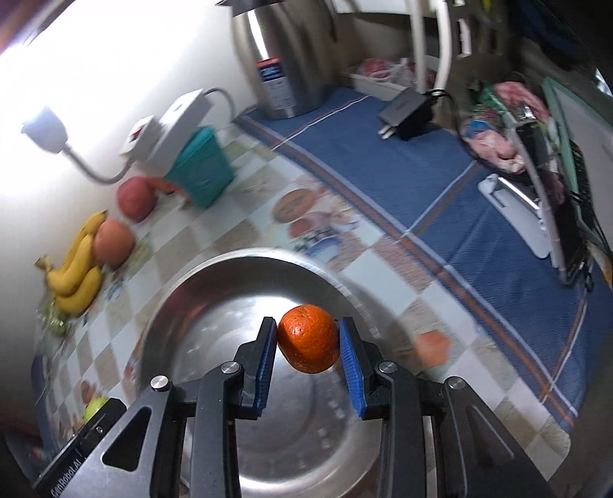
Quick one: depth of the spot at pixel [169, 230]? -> 12in
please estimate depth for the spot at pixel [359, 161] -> 10in
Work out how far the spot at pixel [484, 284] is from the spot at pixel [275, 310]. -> 7in
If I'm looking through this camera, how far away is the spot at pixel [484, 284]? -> 6in
